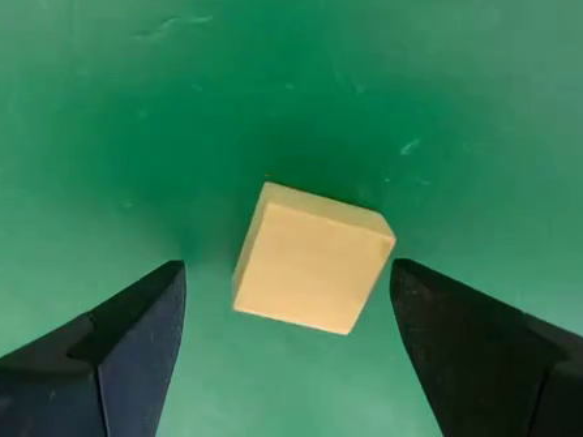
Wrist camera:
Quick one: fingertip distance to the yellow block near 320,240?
Roughly 1.6cm.
